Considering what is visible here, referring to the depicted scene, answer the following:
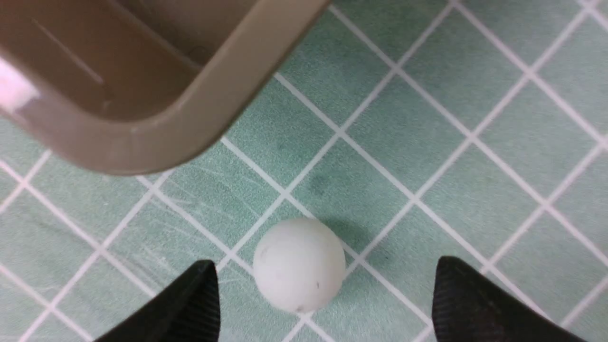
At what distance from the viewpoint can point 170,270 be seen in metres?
0.209

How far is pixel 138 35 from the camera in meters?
0.187

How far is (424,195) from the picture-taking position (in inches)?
8.13

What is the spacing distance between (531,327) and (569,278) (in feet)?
0.512

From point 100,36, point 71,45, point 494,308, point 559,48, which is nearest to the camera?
point 494,308

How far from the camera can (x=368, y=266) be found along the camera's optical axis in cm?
21.0

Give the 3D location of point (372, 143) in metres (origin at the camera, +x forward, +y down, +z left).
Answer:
(0.204, -0.017, -0.028)

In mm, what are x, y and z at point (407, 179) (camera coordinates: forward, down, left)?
(206, 1, -45)

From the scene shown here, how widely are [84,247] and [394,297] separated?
0.496ft

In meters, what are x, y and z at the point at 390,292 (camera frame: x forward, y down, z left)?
(0.211, 0.056, -0.038)

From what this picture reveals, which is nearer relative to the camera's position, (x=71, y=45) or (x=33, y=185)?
(x=71, y=45)

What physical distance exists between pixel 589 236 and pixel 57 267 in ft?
0.842

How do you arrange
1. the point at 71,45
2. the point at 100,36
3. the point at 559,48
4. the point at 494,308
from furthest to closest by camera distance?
the point at 559,48 → the point at 100,36 → the point at 71,45 → the point at 494,308

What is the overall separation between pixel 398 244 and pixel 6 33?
17.1 centimetres

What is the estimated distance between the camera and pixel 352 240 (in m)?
0.209

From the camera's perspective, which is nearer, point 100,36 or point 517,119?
point 100,36

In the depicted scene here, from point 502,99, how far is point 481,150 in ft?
0.082

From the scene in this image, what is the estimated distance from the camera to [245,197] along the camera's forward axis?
0.206 meters

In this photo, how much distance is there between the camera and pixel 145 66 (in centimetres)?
16.8

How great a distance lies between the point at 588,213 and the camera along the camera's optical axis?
208mm

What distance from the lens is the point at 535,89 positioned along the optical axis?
20.2cm

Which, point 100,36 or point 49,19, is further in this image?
point 100,36

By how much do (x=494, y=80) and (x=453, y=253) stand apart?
8.4 centimetres
